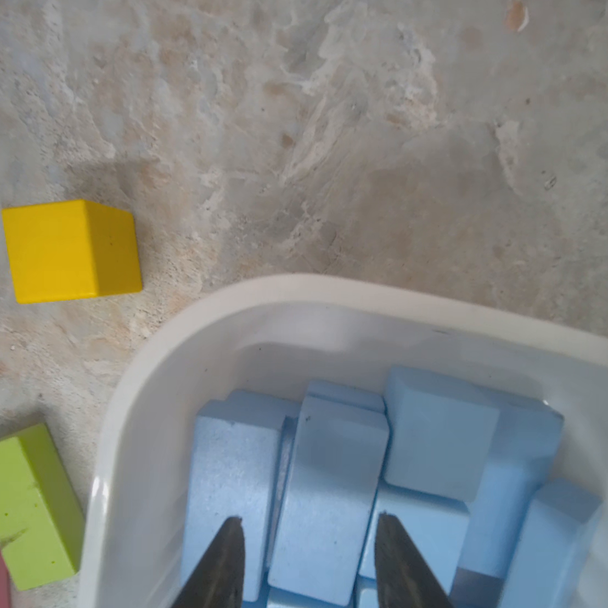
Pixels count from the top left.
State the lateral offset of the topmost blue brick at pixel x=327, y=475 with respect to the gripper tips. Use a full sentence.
Lining my fingers up with the topmost blue brick at pixel x=327, y=475 takes a sideways move of 0.5 centimetres right.
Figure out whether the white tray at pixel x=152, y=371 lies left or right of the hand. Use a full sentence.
To line up with the white tray at pixel x=152, y=371, the gripper must shift left.
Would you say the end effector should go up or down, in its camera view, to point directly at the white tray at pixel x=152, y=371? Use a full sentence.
To face the white tray at pixel x=152, y=371 head-on, the arm should shift in its camera frame up.
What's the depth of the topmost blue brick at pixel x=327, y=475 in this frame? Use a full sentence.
The camera sees the topmost blue brick at pixel x=327, y=475 at a depth of 12.4 centimetres.
